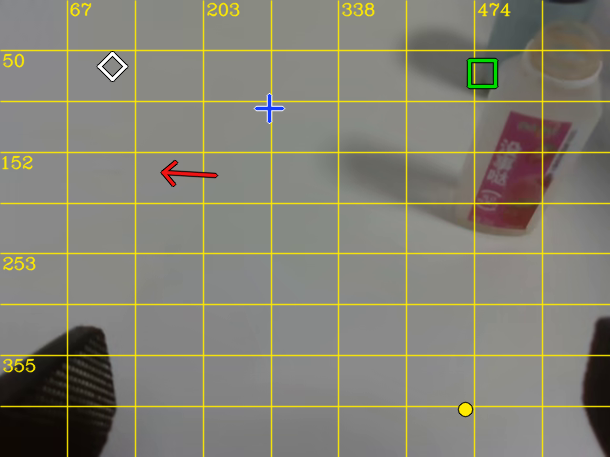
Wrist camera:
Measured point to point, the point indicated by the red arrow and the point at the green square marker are 11.0 in apart.
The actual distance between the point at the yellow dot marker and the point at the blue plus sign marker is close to 10.9 in.
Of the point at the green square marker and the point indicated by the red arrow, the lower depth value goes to the point indicated by the red arrow.
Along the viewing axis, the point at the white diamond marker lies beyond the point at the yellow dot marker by 7.1 in.
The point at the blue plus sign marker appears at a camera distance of 18.6 in.
